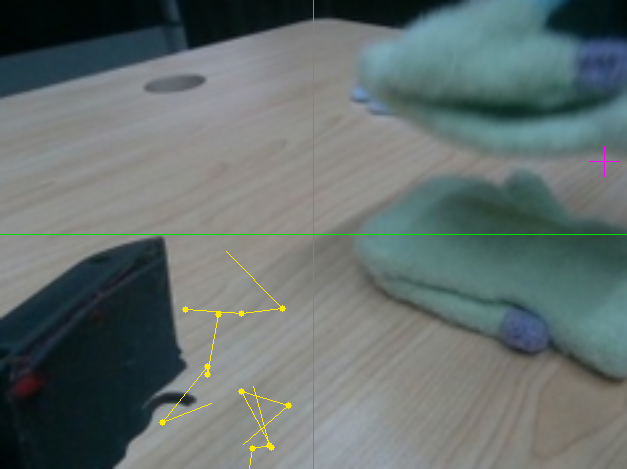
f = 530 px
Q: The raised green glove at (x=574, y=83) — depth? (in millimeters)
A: 128 mm
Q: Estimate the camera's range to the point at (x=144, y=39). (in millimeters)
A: 1667 mm
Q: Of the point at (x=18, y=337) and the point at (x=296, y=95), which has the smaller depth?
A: the point at (x=18, y=337)
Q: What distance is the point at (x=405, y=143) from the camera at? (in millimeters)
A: 315 mm
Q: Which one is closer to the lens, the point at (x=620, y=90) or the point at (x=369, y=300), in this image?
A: the point at (x=620, y=90)
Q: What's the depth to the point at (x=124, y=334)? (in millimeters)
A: 79 mm
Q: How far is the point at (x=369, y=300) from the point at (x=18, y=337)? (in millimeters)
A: 145 mm
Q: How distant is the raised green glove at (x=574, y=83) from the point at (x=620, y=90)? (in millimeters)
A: 11 mm
